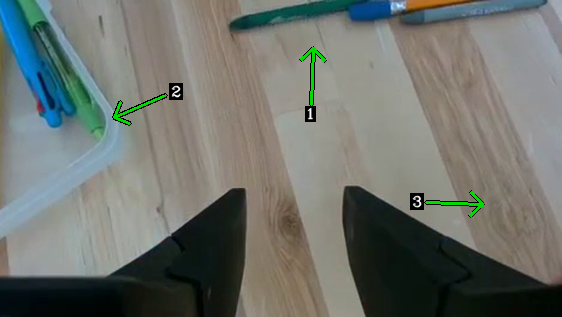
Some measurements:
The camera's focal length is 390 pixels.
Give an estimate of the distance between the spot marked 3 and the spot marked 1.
13.4 cm
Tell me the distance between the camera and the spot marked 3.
22.4 cm
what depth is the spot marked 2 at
22.4 cm
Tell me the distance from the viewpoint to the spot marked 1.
24.5 cm
